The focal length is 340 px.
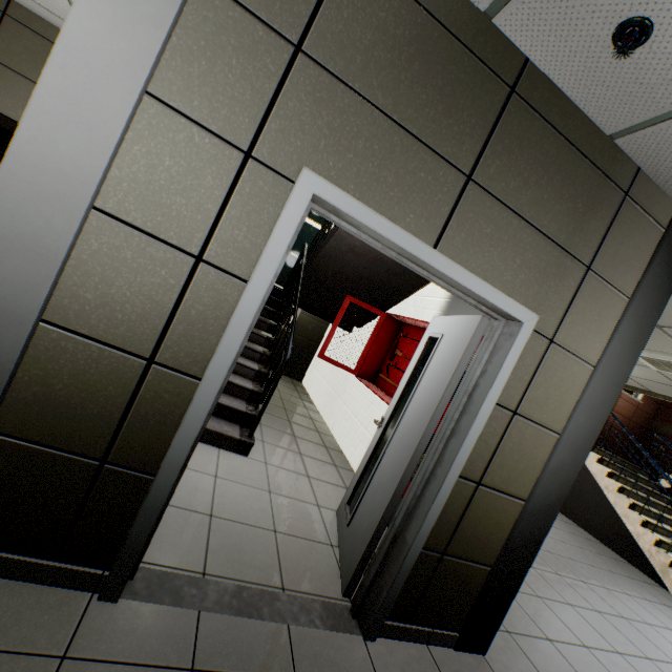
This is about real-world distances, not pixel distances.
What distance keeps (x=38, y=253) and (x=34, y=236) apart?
0.20 ft

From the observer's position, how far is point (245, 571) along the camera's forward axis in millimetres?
2072

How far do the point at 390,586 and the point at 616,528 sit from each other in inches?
300

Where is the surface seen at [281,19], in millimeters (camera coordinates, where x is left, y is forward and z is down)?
(227, 1411, -1330)

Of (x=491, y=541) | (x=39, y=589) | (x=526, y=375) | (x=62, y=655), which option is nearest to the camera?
(x=62, y=655)

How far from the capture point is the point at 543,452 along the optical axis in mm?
2221

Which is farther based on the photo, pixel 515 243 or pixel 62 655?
pixel 515 243

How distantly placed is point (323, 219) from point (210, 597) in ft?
24.2

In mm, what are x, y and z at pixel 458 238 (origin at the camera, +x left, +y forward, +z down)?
(-655, 1800, -520)

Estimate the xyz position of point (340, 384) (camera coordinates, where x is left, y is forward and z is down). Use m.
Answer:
(-0.08, 6.00, 0.87)

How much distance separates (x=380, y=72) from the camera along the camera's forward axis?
155 cm

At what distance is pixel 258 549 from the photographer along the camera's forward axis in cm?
230

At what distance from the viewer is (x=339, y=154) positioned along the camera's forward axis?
5.13 ft

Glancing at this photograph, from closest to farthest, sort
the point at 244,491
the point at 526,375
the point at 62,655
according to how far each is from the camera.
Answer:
the point at 62,655 → the point at 526,375 → the point at 244,491

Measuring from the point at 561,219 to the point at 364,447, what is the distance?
134 inches

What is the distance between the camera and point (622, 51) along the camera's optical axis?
144 cm

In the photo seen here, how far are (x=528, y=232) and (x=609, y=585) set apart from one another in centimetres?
573

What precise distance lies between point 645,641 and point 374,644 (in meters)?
3.84

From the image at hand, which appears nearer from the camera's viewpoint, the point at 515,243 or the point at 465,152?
the point at 465,152

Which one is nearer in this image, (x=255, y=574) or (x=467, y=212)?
(x=467, y=212)

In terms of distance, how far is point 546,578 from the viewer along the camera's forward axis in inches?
158

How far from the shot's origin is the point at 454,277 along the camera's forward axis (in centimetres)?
177

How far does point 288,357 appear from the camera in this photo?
11.4ft
